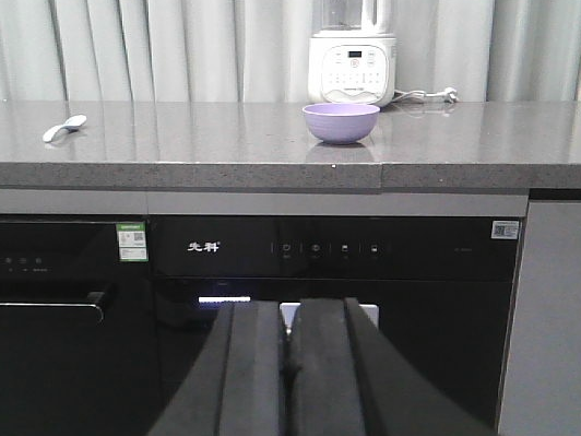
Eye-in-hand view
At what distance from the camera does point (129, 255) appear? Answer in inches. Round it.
35
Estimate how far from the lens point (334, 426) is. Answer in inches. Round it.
3
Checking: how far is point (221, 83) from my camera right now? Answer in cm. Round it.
142
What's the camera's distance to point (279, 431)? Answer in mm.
77
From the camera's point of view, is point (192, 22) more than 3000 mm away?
no
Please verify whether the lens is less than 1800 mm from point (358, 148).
yes
